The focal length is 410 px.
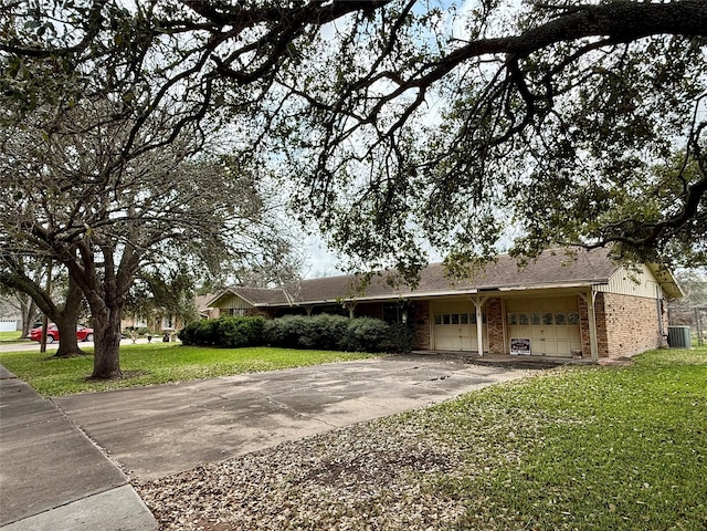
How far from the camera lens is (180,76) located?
377 cm

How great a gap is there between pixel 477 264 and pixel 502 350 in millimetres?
9918

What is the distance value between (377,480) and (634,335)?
621 inches

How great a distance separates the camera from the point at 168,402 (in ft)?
27.5

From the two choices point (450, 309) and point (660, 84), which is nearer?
point (660, 84)

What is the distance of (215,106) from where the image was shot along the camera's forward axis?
172 inches

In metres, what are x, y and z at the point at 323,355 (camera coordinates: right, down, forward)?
(-1.24, 3.68, 16.80)

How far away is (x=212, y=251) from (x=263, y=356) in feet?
28.5

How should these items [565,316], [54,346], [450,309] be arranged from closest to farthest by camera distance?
[565,316] < [450,309] < [54,346]

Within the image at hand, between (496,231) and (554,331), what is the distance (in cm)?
994

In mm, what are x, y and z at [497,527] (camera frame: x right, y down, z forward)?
(1102, 1997, 3143)

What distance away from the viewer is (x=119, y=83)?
10.7 ft

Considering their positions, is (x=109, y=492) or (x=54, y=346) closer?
(x=109, y=492)

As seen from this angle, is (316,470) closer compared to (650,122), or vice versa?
(316,470)

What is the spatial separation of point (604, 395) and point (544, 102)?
5501mm

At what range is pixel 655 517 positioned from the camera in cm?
321

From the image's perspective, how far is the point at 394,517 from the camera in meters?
3.36

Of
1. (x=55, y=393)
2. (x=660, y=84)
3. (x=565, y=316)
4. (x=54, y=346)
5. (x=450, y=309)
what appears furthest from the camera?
(x=54, y=346)

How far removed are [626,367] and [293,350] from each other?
13274 mm

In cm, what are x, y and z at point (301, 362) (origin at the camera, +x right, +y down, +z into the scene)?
(-189, 347, 1478)

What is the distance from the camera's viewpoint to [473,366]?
42.8ft

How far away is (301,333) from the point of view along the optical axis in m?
20.0

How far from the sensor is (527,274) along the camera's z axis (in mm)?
15086
